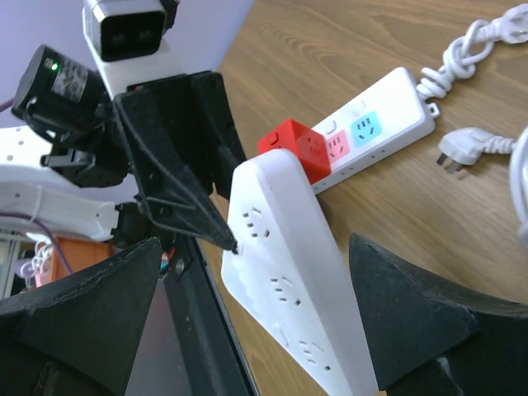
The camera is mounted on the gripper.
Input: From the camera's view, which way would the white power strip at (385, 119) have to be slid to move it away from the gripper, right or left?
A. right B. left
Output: A
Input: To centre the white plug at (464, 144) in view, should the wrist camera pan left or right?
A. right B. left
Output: A
